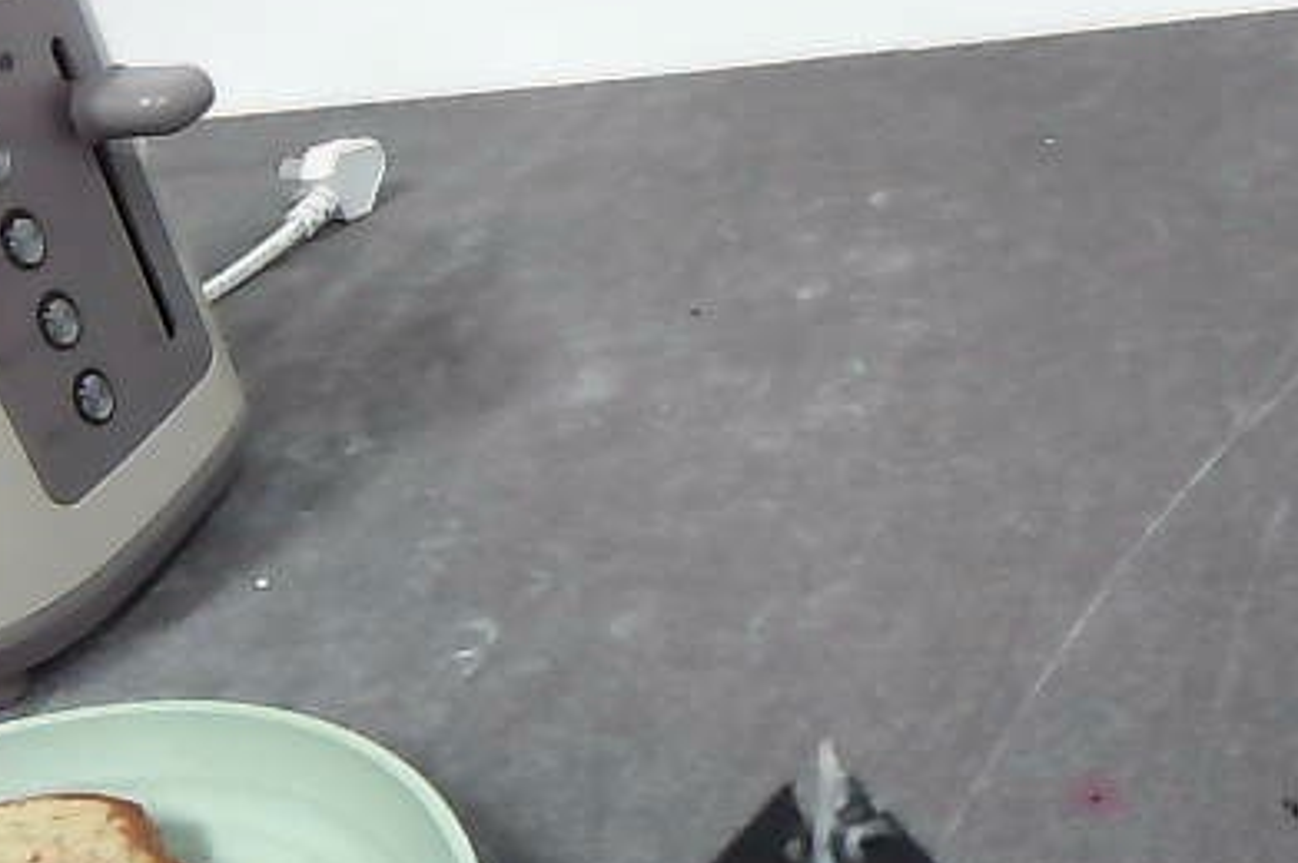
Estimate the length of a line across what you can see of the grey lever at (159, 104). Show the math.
True size ~ 3.3 cm
Edges: (71, 104), (210, 104)
Size in the image = 210 - 71 = 139 px
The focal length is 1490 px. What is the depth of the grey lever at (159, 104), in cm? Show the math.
Depth = focal length * true size / size in the image = 1490 * 3.3 / 139 = 35.4 cm
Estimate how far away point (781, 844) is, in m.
0.11
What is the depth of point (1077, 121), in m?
0.63
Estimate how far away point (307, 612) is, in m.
0.40
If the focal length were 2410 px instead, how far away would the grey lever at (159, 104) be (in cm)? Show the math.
Depth = focal length * true size / size in the image = 2410 * 3.3 / 139 = 57.2 cm
